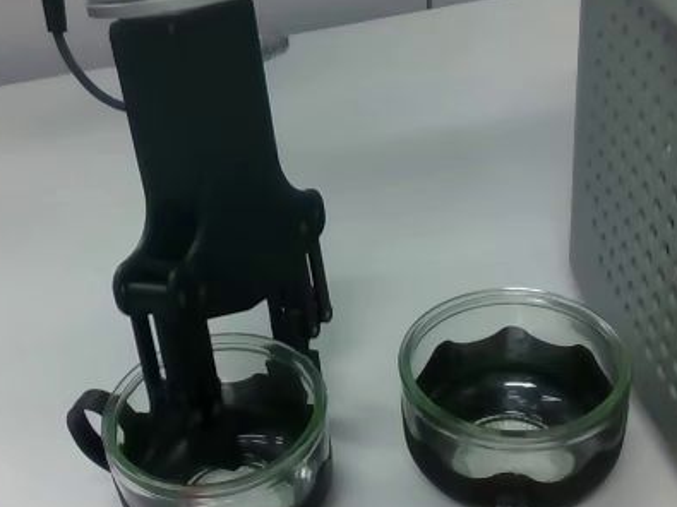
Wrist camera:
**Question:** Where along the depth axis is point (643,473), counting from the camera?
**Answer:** Around 0.360 metres.

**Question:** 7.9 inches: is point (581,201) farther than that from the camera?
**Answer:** yes

